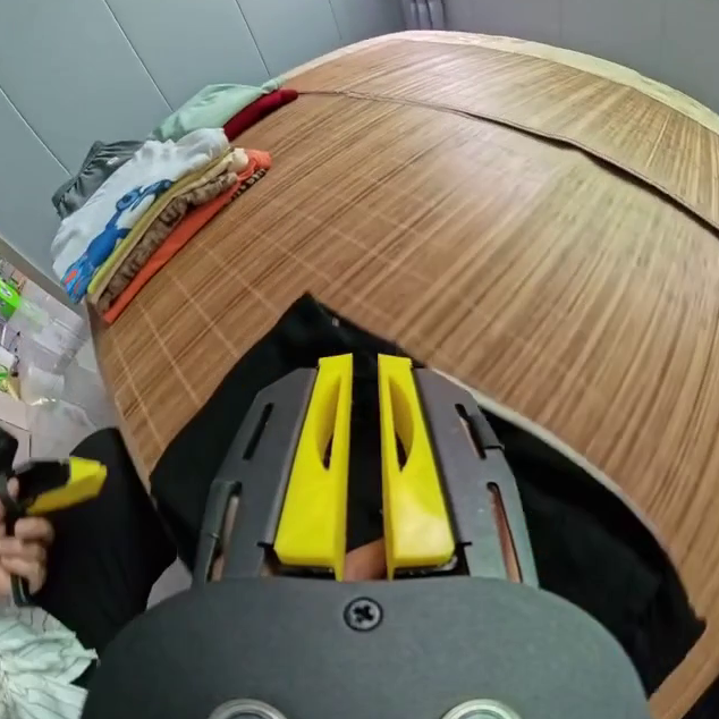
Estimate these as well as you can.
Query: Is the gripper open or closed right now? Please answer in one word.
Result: Open
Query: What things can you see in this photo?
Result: There is a gripper with yellow jaw tips, a dark piece of fabric, a stack of folded clothes, a brown striped mat, pale walls, and a hand holding another black and yellow device.
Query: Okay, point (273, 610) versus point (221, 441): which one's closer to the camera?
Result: Point (273, 610).
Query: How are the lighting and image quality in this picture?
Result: The scene is evenly bright with a soft sheen on the brown surface, and the wide-angle view is fairly clear but visibly curved.
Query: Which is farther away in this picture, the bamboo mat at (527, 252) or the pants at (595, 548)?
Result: The bamboo mat.
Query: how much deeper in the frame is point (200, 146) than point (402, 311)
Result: 5.4 inches.
